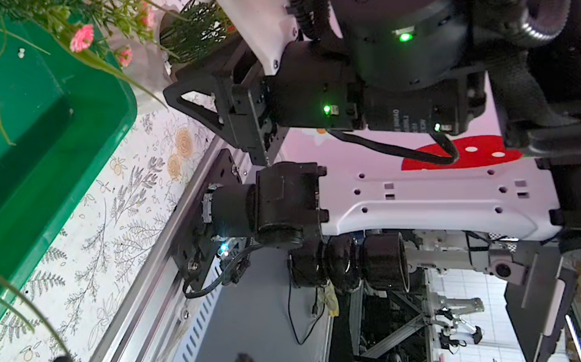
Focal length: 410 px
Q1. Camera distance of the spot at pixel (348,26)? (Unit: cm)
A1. 20.2

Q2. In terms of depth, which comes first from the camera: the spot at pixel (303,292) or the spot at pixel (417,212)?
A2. spot at pixel (417,212)

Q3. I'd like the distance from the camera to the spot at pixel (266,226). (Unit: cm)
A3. 49.6

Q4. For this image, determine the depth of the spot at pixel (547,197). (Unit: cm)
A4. 44.7

